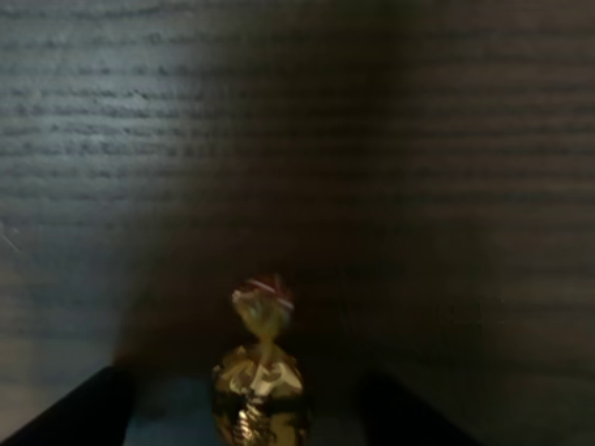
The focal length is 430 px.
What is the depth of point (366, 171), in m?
0.09
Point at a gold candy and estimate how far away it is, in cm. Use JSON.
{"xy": [260, 390], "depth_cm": 8.2}
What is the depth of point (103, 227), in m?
0.09
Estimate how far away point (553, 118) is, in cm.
8.2
